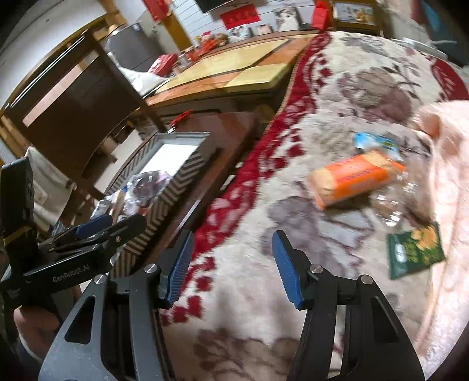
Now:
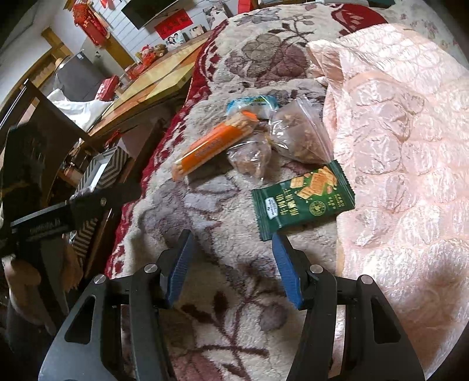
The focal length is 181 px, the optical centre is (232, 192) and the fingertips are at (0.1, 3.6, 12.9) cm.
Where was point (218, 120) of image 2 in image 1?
[342, 146]
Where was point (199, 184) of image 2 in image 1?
[334, 213]
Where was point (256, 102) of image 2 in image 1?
[385, 145]
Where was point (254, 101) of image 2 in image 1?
[384, 143]
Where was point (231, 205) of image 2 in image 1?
[368, 244]
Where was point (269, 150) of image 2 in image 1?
[404, 201]
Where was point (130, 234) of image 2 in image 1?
[231, 249]
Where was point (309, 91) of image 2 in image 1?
[414, 145]
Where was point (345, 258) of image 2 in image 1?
[433, 297]
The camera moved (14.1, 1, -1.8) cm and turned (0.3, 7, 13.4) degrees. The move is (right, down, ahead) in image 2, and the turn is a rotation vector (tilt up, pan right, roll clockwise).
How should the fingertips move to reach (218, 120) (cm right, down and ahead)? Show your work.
Match in image 1: (342, 146)
Lens distortion: too large to triangulate
Depth by eye ≈ 27.2 cm
Right of the camera ≈ -2.2 cm
Down from the camera ≈ -11.4 cm
From the fingertips = (right, down, depth) − fingertips = (-2.2, -11.4, 27.2) − (0.1, 3.6, 12.9) = (-2.3, -15.0, 14.3) cm
Between the fingers? no
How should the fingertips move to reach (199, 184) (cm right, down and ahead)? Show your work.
Match in image 1: (334, 213)
Lens distortion: too large to triangulate
Depth by eye ≈ 22.0 cm
Right of the camera = (x − centre x) × depth ÷ focal length = (199 − 232) × 22.0 ÷ 181 = -4.0 cm
Down from the camera = (y − centre y) × depth ÷ focal length = (184 − 192) × 22.0 ÷ 181 = -1.0 cm
From the fingertips = (right, down, depth) − fingertips = (-4.0, -1.0, 22.0) − (0.1, 3.6, 12.9) = (-4.1, -4.6, 9.1) cm
Between the fingers? no
